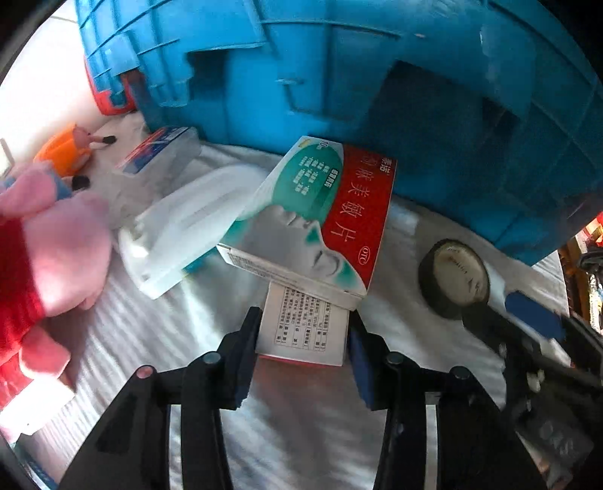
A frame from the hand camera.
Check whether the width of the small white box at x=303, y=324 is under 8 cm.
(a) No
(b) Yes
(b) Yes
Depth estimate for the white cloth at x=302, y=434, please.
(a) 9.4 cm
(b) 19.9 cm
(a) 9.4 cm
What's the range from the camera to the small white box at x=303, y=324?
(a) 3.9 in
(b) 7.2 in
(a) 3.9 in
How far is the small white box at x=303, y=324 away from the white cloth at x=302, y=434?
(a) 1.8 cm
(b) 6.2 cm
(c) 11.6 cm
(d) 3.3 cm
(b) 6.2 cm
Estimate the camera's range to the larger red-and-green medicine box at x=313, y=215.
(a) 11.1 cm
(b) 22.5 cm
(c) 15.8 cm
(a) 11.1 cm
